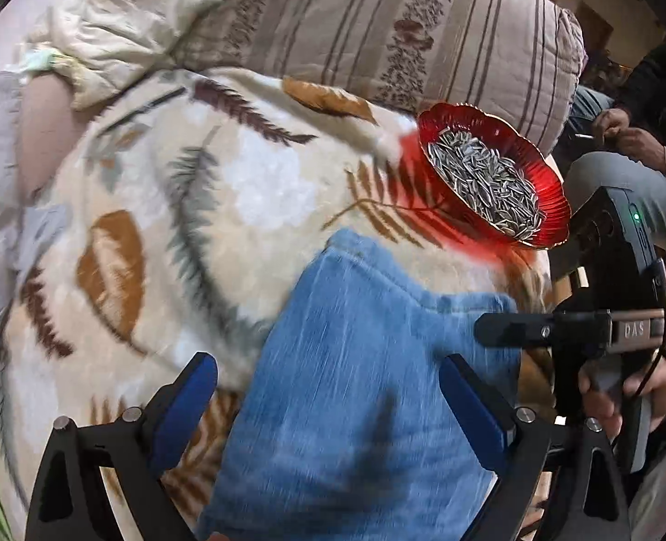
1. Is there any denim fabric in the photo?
Yes, a piece of blue denim is in view.
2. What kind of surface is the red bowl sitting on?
It is sitting on a cream fabric printed with leaves.
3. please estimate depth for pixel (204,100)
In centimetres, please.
Somewhere near 30.7 cm.
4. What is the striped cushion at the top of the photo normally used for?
It is normally used for resting or leaning against comfortably.
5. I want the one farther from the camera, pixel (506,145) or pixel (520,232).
Pixel (506,145), I'd say.
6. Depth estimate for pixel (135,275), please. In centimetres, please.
Approximately 19.8 cm.
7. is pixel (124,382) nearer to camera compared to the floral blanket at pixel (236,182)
yes
